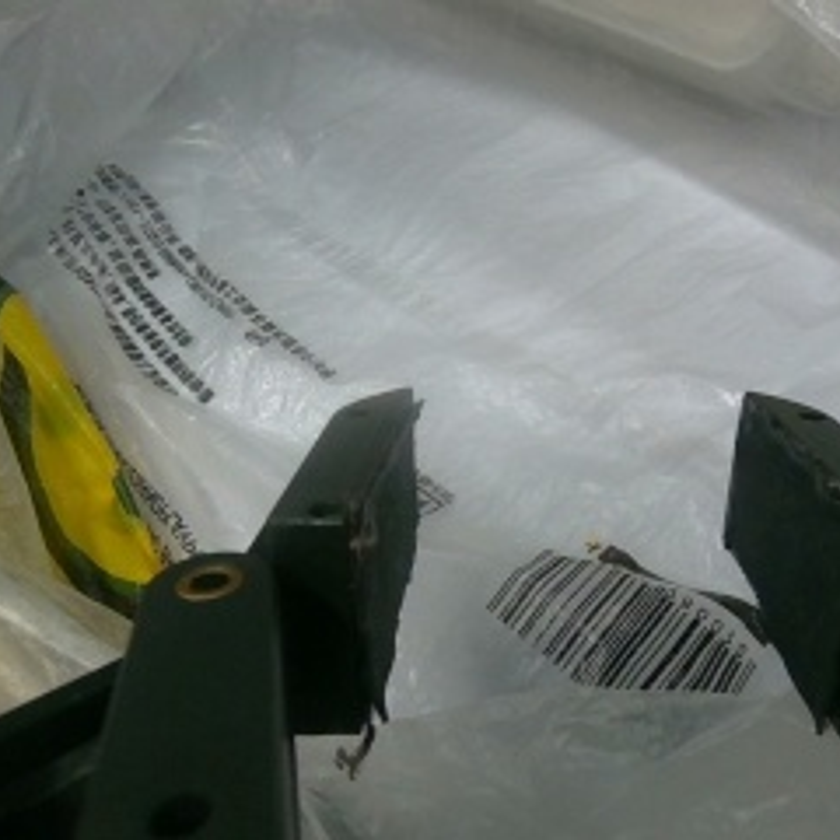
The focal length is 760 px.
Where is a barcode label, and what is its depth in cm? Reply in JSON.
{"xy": [638, 635], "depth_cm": 11.4}
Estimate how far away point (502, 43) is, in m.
0.234
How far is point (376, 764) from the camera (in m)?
0.097
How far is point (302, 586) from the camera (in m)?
0.075
